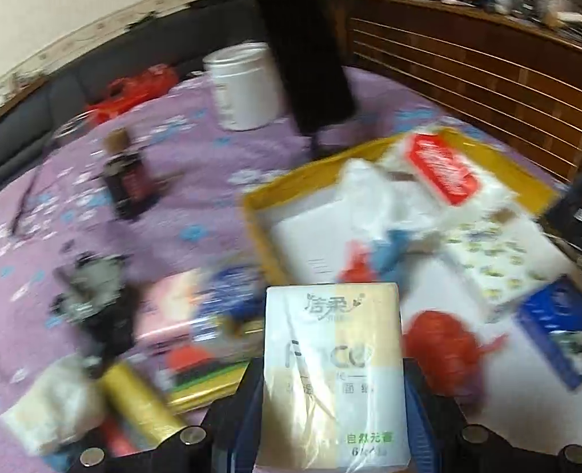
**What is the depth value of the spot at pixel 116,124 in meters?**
0.600 m

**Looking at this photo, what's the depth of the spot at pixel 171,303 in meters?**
0.240 m

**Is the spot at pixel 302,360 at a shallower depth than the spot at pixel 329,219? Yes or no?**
Yes

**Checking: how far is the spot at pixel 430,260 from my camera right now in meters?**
0.255 m

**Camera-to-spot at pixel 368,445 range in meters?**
0.088 m

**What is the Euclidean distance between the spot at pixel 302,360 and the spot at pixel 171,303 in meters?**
0.162 m

